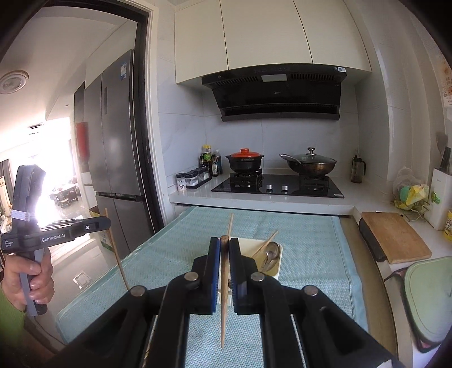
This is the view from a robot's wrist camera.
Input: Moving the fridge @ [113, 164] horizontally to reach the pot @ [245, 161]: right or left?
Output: right
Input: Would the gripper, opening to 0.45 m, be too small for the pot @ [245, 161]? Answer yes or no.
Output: no
